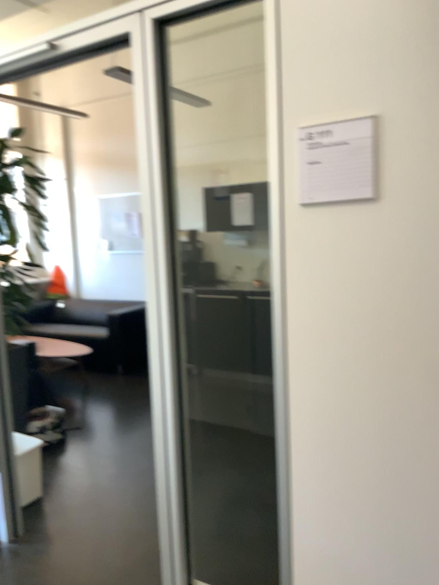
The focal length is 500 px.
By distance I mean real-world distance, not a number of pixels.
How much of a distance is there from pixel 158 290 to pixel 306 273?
549 millimetres

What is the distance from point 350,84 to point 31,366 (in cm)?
297

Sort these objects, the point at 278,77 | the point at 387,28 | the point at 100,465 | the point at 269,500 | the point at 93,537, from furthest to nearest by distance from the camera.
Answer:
the point at 100,465, the point at 269,500, the point at 93,537, the point at 278,77, the point at 387,28

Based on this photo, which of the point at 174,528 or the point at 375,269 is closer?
the point at 375,269

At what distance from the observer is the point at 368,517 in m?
1.43

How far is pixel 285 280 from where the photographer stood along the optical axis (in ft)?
4.83

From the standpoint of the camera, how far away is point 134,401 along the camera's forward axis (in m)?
4.36

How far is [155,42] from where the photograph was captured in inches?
63.5

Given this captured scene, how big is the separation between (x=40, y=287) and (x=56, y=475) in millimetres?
1182

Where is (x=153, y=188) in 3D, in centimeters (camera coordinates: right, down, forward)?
(-23, -36, 171)

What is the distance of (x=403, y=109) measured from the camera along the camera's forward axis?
4.11ft

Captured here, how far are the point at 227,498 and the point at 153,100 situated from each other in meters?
2.05

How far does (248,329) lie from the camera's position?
4.63 metres

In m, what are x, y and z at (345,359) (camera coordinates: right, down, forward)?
(0.36, 0.19, 1.41)

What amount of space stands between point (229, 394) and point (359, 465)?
9.62ft

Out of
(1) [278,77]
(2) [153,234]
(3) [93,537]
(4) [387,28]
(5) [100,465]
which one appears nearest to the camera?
(4) [387,28]

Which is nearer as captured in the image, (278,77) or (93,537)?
(278,77)

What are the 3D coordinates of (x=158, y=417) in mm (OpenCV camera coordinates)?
(-220, 448, 1798)

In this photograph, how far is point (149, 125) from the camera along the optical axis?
65.8 inches

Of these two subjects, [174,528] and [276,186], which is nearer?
[276,186]

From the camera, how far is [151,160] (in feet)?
5.55

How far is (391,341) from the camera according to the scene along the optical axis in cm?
134

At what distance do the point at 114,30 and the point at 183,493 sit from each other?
1.64 m
